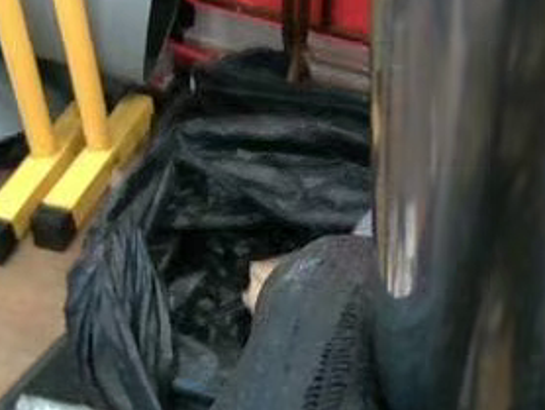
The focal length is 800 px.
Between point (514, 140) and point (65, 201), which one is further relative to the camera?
point (65, 201)

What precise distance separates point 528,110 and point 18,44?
1160 mm

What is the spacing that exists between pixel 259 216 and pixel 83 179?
16.17 inches

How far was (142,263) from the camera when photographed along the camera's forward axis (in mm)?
859

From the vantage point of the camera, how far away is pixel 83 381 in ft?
2.769

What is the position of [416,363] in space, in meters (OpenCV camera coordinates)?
(0.011, 0.012, 0.063)

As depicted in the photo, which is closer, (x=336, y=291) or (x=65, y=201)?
(x=336, y=291)

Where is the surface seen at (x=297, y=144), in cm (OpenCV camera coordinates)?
(2.9, -7.2, 93.3)

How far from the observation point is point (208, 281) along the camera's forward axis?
991 mm

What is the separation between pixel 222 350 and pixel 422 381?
80.3 cm

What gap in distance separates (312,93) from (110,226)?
280 mm

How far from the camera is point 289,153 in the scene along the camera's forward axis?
93.5 centimetres

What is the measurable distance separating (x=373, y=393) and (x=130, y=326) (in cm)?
78.9

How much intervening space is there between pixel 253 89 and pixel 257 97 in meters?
0.017

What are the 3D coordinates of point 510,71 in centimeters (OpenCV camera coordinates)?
(1.6, -0.9, 5.2)

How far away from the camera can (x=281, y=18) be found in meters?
1.186

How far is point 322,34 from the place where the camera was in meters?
1.224

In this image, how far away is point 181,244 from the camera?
94.3cm

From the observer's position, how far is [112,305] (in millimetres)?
838

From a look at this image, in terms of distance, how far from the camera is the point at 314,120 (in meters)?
0.935
